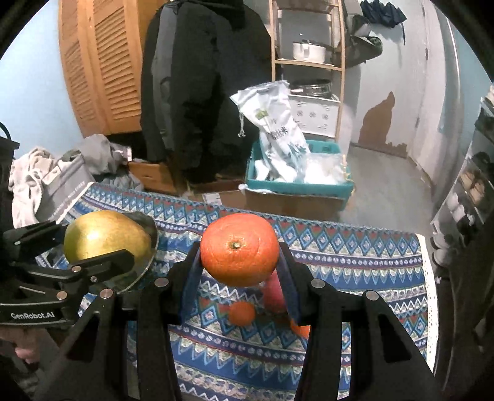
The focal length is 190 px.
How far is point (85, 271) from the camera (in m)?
0.085
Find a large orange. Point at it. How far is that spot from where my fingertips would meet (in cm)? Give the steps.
Where the fingertips would meet: pixel (240, 252), depth ≈ 12.9 cm
Large orange: pixel (239, 247), depth ≈ 9.2 cm
Forward = object depth − fingertip depth = 9.2 − 12.9 = -3.7 cm
Right of the fingertips ≈ -0.1 cm
Down from the fingertips ≈ -1.3 cm
Straight-line distance = √(forward² + right² + down²) = √((-3.7)² + (-0.1)² + (-1.3)²) = 3.9 cm
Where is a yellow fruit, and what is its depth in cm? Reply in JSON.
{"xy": [98, 233], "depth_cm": 11.3}
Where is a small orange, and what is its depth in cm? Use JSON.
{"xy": [242, 312], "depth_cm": 26.3}
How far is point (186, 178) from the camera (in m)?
1.073
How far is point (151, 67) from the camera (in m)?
0.536
